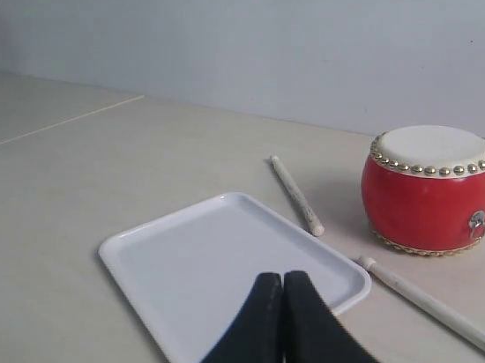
> Pick the white tray near (219, 266) as your reference: is the red drum to the left or to the right in the frame?
(A) right
(B) left
A
> In image coordinates, must the white tray near (219, 266) move up or down to reach the red drum?
(A) up
(B) down
A
> Would the fingertips move past the white tray near (219, 266) with the gripper advancing 20 inches?
(A) No
(B) Yes
B
